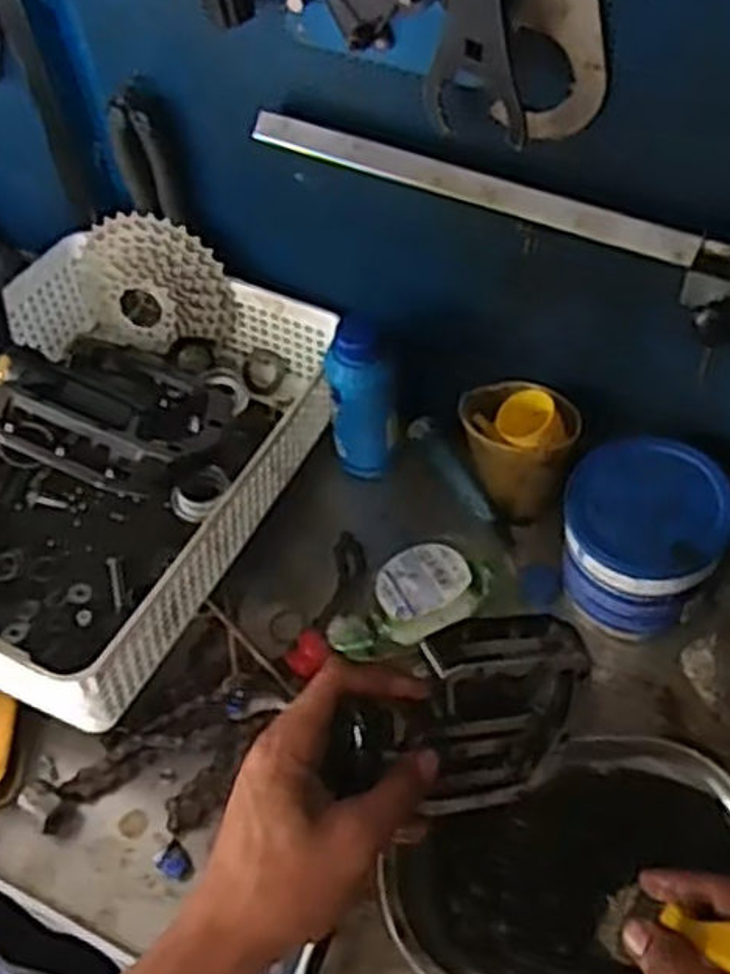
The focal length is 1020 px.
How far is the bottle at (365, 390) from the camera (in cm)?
72.8
